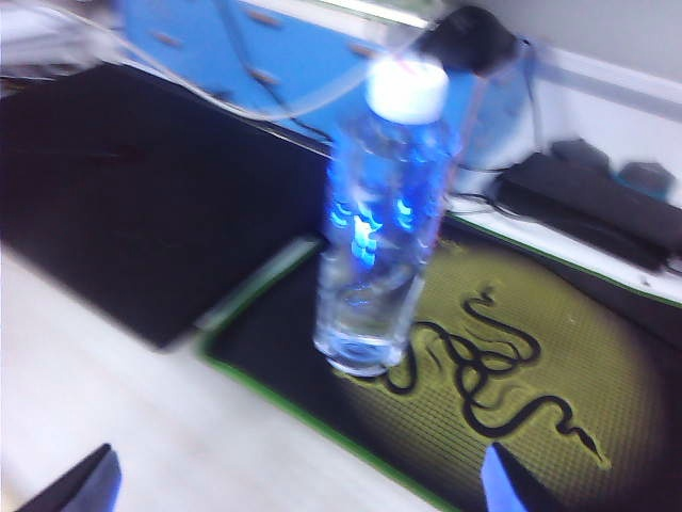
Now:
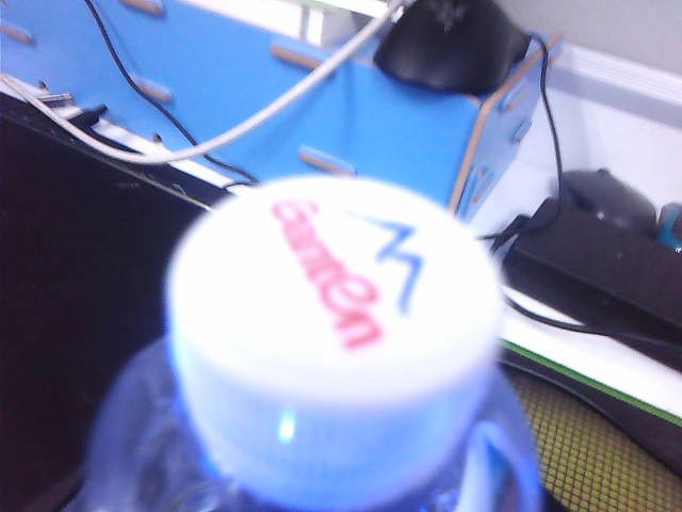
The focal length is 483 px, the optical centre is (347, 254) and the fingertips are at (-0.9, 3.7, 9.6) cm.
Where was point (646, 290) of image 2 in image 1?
[589, 202]
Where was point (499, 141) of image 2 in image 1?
[497, 108]
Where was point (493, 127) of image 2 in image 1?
[492, 96]
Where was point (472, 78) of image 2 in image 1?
[477, 63]
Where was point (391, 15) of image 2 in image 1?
[430, 27]
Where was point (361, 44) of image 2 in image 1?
[411, 44]
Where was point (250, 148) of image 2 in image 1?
[330, 116]
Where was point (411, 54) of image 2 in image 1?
[441, 50]
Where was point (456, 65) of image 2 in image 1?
[467, 55]
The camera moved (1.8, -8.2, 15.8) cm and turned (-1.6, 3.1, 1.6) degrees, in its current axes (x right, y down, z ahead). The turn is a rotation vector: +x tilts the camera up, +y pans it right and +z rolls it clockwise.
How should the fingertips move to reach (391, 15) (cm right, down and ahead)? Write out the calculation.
In image 1: (430, 27)
Lens distortion: small
With the camera's turn undone = (430, 27) rotated by (1.6, -3.1, -1.6) degrees = (398, 10)
Shift in x = 398 − 391 = 7 px, too small to triangulate
Estimated depth ≈ 25.2 cm
Right of the camera = (x − centre x) × depth ÷ focal length = (391 − 347) × 25.2 ÷ 483 = 2.3 cm
Down from the camera = (y − centre y) × depth ÷ focal length = (15 − 254) × 25.2 ÷ 483 = -12.5 cm
From the fingertips = (right, down, depth) − fingertips = (2.3, -12.5, 25.2) − (-0.9, 3.7, 9.6) = (3.2, -16.2, 15.6) cm
Between the fingers? no
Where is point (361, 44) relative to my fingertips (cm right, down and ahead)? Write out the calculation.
In image 1: (411, 44)
Lens distortion: small, but the shift is too small to rely on once the turn is undone
Estimated depth ≈ 25.7 cm
Right of the camera = (x − centre x) × depth ÷ focal length = (361 − 347) × 25.7 ÷ 483 = 0.7 cm
Down from the camera = (y − centre y) × depth ÷ focal length = (44 − 254) × 25.7 ÷ 483 = -11.2 cm
From the fingertips = (right, down, depth) − fingertips = (0.7, -11.2, 25.7) − (-0.9, 3.7, 9.6) = (1.6, -14.9, 16.1) cm
Between the fingers? no
